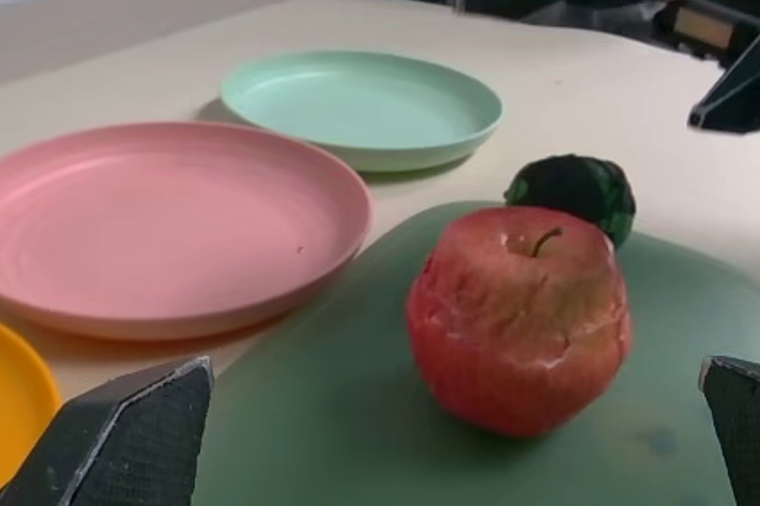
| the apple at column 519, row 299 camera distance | 21.3cm |
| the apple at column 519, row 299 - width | 7.2cm |
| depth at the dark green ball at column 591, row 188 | 30.8cm |
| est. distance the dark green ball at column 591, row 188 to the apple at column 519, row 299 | 11.8cm |
